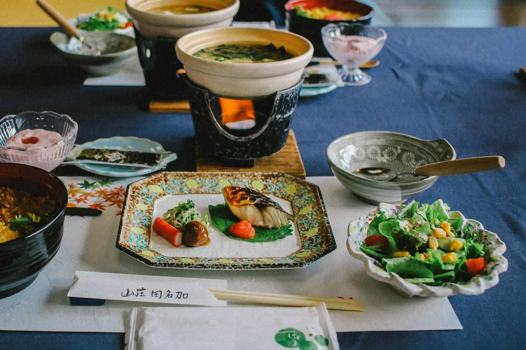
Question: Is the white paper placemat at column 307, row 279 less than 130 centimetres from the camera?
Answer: yes

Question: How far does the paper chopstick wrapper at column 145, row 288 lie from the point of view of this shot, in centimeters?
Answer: Looks like 67.2 centimetres.

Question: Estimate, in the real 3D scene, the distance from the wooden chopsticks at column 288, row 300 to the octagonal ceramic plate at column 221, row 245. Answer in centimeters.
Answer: That's roughly 9.7 centimetres.

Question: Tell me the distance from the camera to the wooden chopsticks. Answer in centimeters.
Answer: It's about 66.9 centimetres away.

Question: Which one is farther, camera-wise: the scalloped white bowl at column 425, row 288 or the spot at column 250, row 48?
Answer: The spot at column 250, row 48 is deeper.

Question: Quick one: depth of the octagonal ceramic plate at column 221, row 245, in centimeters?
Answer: It's 73.8 centimetres away.

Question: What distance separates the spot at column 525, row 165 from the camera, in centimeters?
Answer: I'd estimate 90.9 centimetres.

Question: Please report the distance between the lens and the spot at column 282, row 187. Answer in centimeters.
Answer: Around 82.8 centimetres.

